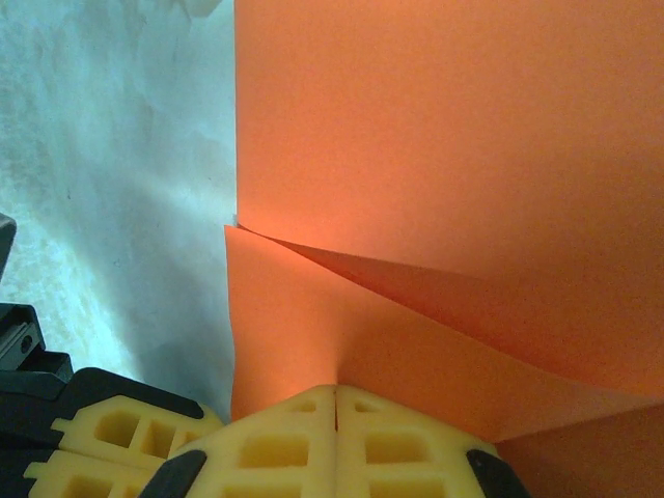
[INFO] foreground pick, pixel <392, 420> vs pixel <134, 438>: pixel <392, 420>
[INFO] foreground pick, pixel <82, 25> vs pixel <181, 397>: pixel <181, 397>
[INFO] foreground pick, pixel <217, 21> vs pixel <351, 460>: pixel <351, 460>
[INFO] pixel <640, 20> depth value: 4.7cm
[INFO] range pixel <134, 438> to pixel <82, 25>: 14.7cm
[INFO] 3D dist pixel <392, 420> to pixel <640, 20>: 6.8cm
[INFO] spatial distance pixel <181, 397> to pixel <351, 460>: 8.7cm
